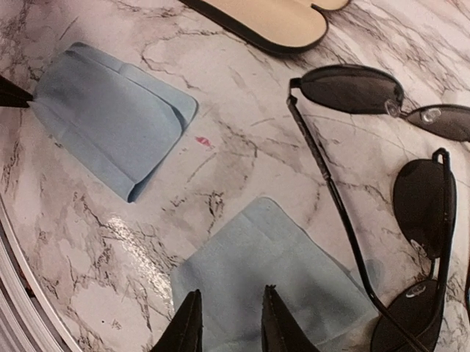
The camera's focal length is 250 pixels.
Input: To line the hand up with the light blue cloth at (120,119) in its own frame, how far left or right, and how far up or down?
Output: left by 70 mm, up by 54 mm
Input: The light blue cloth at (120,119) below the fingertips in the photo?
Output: no
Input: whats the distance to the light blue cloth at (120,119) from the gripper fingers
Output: 124 mm
